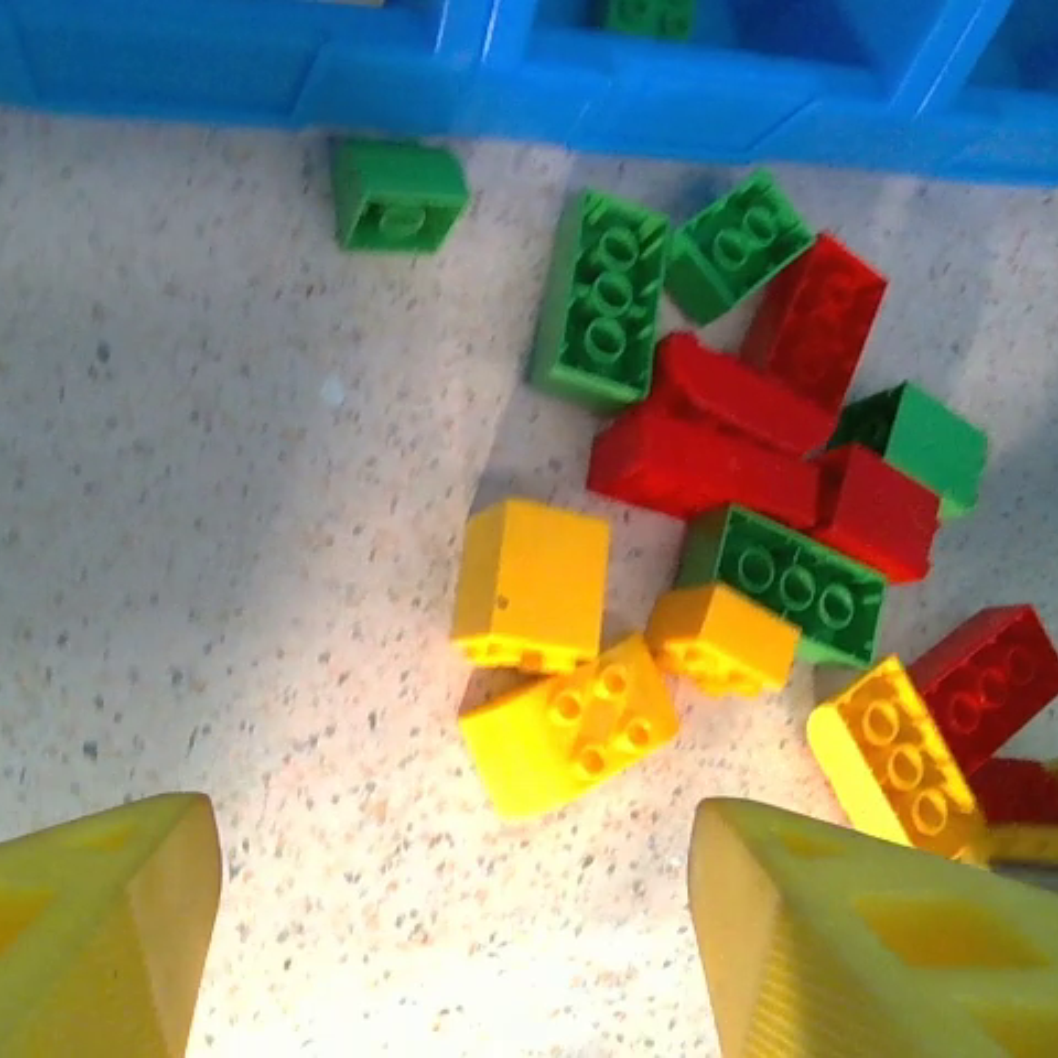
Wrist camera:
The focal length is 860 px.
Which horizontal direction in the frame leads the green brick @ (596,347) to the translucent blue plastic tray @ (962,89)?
right
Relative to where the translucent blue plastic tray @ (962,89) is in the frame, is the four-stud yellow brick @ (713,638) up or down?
down
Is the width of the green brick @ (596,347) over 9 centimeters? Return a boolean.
false
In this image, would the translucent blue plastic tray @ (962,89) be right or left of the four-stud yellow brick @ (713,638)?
right
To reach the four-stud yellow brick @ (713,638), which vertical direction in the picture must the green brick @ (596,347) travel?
down
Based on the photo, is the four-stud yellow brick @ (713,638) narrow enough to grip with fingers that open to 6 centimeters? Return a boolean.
true
